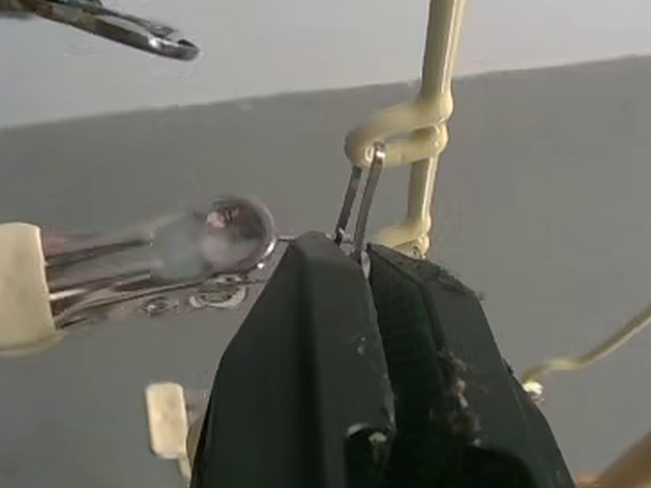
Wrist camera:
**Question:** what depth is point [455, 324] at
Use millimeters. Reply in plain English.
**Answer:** Point [455, 324] appears at a camera distance of 77 millimeters.

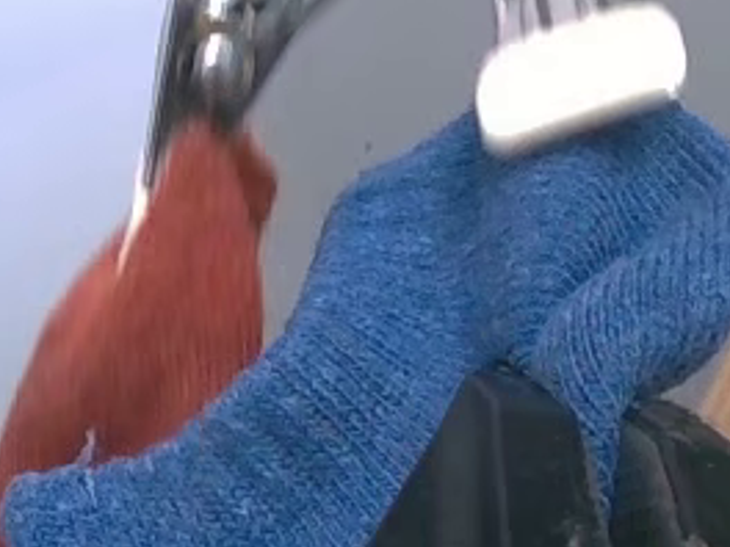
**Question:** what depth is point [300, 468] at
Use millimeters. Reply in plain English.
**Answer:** Point [300, 468] appears at a camera distance of 102 millimeters.

